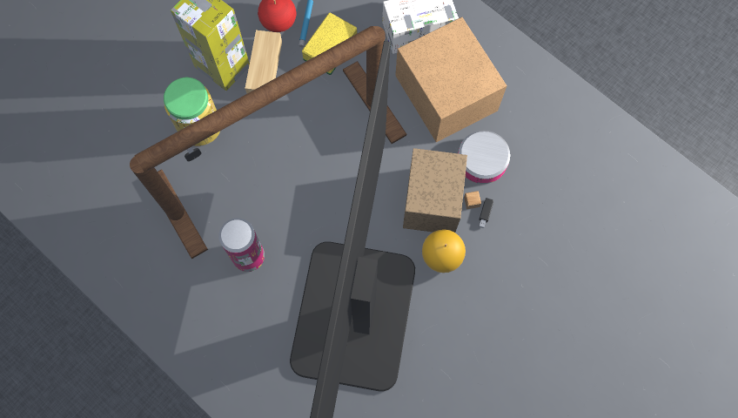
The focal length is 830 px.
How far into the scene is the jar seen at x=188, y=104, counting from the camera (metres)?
1.30
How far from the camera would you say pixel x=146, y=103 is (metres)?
1.44
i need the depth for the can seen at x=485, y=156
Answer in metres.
1.37
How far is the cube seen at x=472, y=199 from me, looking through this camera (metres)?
1.36
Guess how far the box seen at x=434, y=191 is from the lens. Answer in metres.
1.29
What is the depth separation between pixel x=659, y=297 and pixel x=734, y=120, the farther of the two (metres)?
1.00
